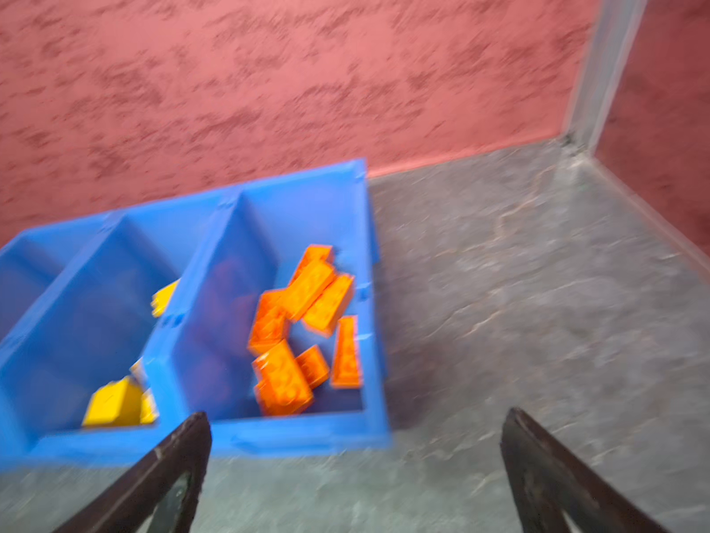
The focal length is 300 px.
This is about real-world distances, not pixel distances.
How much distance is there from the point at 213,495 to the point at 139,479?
232mm

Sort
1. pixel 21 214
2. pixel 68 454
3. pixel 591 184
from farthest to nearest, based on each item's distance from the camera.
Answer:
pixel 21 214
pixel 591 184
pixel 68 454

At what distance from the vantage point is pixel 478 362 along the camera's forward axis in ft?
0.892

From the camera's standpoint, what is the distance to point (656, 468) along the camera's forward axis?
204mm

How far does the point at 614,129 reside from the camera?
0.432 metres

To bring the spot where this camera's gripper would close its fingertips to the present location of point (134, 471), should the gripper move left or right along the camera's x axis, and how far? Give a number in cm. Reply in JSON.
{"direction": "left", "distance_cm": 4.9}

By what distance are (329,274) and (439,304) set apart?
0.394ft

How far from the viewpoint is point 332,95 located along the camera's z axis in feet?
1.430

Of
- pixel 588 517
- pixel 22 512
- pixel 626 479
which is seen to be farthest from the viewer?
pixel 22 512

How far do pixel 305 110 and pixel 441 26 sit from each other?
21.2cm

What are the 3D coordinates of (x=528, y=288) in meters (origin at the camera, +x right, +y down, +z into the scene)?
(0.177, 0.020, 0.309)

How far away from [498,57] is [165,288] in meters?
0.530

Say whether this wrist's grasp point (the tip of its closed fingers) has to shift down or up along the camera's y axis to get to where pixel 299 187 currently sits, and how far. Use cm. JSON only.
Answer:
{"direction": "up", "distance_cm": 13.1}

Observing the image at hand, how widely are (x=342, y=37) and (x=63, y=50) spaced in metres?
0.369

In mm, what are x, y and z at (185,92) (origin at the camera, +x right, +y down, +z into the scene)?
(-245, -235, 423)

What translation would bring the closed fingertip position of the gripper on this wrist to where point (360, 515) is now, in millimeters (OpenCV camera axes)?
(6, 120, 125)

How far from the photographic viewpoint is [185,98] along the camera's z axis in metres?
0.430

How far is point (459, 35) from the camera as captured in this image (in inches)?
15.47

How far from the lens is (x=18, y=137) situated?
0.460 m

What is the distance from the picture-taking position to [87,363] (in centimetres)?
29.4

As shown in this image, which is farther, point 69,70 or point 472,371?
point 69,70

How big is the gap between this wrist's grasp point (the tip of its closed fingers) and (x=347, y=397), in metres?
0.187

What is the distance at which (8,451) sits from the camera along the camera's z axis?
0.242m

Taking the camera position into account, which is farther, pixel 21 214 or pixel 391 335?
pixel 21 214

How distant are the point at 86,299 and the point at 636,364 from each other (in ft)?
1.654

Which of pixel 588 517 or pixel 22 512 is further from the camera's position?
pixel 22 512

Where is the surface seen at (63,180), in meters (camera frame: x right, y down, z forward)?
(-0.512, -0.141, 0.515)
